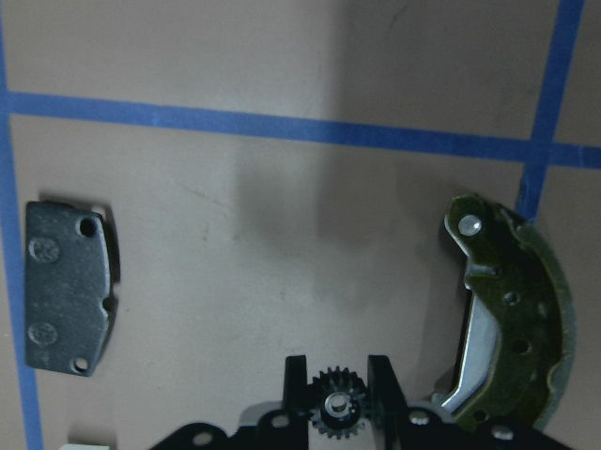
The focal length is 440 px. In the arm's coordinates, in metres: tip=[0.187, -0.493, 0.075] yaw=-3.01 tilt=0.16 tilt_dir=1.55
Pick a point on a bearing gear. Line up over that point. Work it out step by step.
Bearing gear: pixel (339, 412)
Spot straight below the gripper: (336, 382)
Gap right in the picture ≈ 0.000 m
Gap up in the picture ≈ 0.000 m
Picture right, in the arm's axes = (cos(yaw), sin(yaw)) = (cos(-3.01), sin(-3.01)) = (-0.991, -0.131)
Picture up, in the arm's axes = (-sin(yaw), cos(yaw)) = (0.131, -0.991)
Move = gap right * picture right + gap up * picture up = 0.000 * (-0.991, -0.131) + 0.000 * (0.131, -0.991) = (0.000, 0.000) m
New position = tip + move = (0.187, -0.493) + (0.000, 0.000) = (0.187, -0.493) m
Length of the move = sqrt(0.000^2 + 0.000^2) = 0.000 m
Lined up before the move (within 0.02 m)? 0.000 < 0.02, so yes
